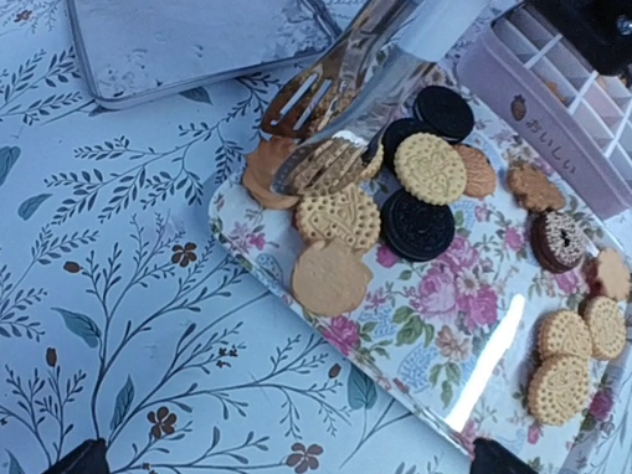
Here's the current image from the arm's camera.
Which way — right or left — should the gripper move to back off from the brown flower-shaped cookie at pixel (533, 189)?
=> Left.
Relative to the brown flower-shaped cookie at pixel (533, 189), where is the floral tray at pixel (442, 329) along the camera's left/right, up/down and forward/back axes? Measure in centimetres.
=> Left by 8.5 centimeters / down by 9.1 centimeters / back by 3.2 centimeters.
